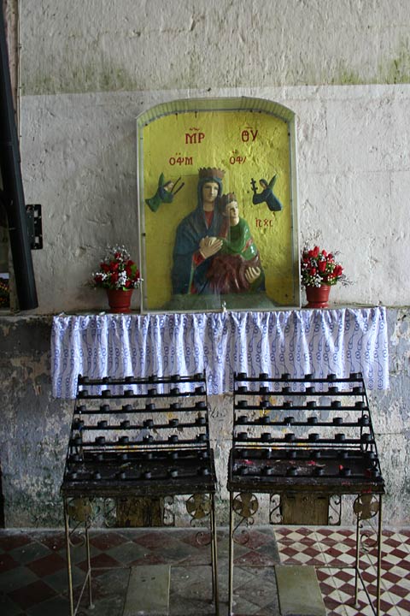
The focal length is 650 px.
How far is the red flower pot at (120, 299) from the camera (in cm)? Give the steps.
Opposite edges: (106, 292), (133, 292)
Real span ≈ 21.8 cm
Span in pixels = 133 − 106 = 27 px
Depth = focal length × real span ÷ span in pixels = 650 × 21.8 ÷ 27 = 524.8 cm
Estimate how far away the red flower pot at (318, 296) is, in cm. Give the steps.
Opposite edges: (305, 292), (330, 292)
Real span ≈ 20.1 cm
Span in pixels = 330 − 305 = 25 px
Depth = focal length × real span ÷ span in pixels = 650 × 20.1 ÷ 25 = 522.6 cm
